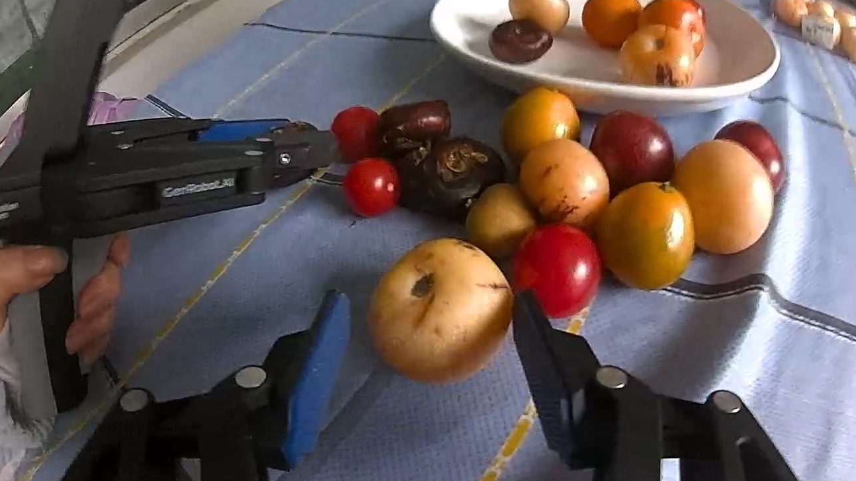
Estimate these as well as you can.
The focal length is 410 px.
From this photo, how wide is the tan fruit @ (440, 308)?
4.5 cm
Give an estimate of the distance between the cherry tomato @ (558, 261) and the dark brown fruit @ (518, 43).
16.6 cm
The dark brown fruit @ (518, 43) and the tan fruit @ (440, 308): which is further from the camera?
the dark brown fruit
